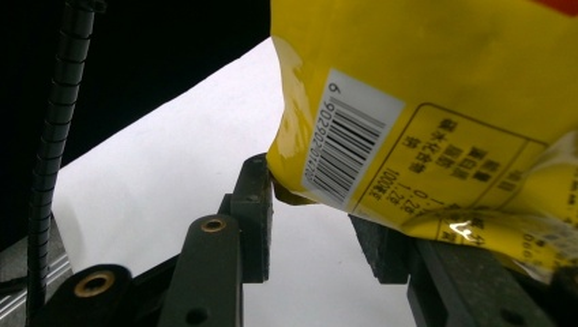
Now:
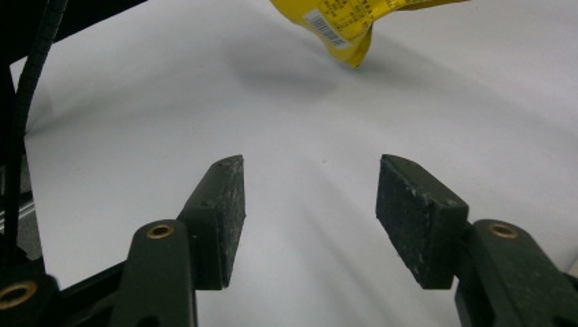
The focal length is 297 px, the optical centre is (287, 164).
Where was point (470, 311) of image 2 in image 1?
on the gripper
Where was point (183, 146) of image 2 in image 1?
hidden
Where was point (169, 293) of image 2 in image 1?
on the gripper
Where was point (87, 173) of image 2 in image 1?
hidden
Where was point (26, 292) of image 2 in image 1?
on the gripper
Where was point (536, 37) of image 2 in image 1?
hidden
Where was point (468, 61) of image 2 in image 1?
hidden
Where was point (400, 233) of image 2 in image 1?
on the gripper
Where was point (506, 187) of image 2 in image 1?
hidden
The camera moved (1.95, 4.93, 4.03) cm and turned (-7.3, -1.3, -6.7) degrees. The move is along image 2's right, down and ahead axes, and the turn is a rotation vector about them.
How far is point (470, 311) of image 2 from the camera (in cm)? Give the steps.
In image 1: it moves with the camera, so can't triangulate
Depth by eye ≈ 6.5 cm
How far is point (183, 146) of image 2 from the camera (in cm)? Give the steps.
In image 1: hidden, so can't triangulate
Depth by eye ≈ 22.0 cm
